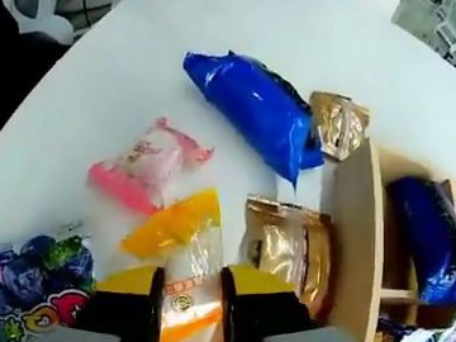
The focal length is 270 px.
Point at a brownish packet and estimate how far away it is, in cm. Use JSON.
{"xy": [340, 118], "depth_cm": 20.7}
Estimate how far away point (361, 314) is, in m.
0.093
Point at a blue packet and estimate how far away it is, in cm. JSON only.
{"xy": [255, 99], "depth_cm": 16.2}
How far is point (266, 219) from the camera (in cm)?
15.3
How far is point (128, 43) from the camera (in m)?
0.240
